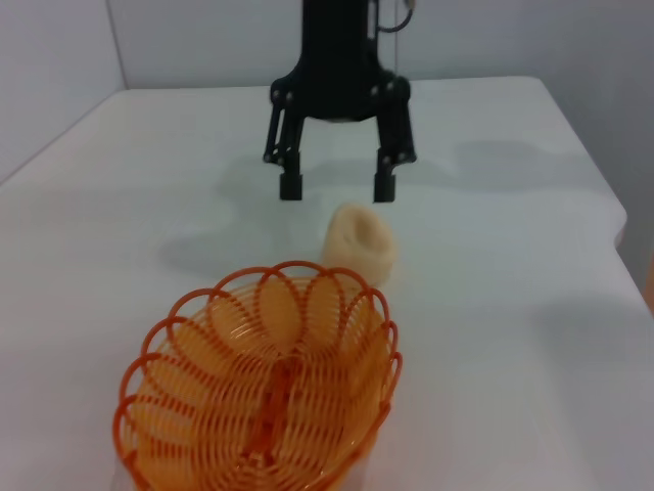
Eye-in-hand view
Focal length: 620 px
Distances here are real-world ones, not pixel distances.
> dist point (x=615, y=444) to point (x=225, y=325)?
21.8 cm.
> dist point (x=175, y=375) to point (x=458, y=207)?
30.9 cm.
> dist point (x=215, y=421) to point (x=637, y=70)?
74.4 cm.
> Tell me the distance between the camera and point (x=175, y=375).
32.9 cm.
